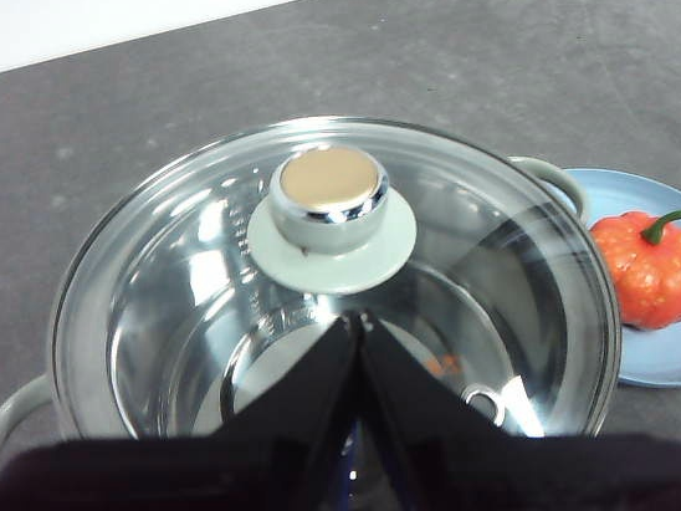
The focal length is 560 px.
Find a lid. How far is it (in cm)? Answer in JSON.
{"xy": [286, 225], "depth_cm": 21.4}
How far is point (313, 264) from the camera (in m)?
0.215
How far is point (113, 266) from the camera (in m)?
0.273
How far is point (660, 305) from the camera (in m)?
0.356
